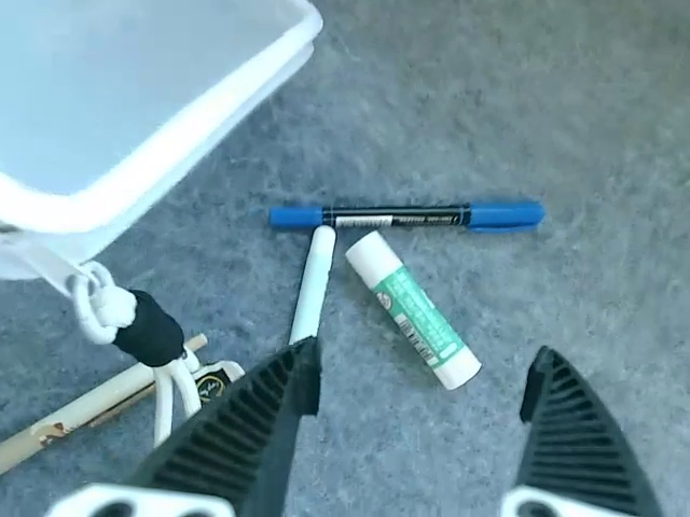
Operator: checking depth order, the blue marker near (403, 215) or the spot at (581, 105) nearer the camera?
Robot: The blue marker near (403, 215).
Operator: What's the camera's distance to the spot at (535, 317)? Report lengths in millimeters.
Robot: Approximately 253 mm.
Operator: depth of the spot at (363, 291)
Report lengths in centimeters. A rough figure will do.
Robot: Approximately 24 cm.
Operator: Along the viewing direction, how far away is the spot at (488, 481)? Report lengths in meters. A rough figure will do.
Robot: Approximately 0.23 m.
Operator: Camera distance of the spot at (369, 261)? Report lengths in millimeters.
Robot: Approximately 232 mm.
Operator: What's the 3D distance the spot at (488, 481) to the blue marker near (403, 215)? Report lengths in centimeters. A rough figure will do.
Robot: Approximately 13 cm.
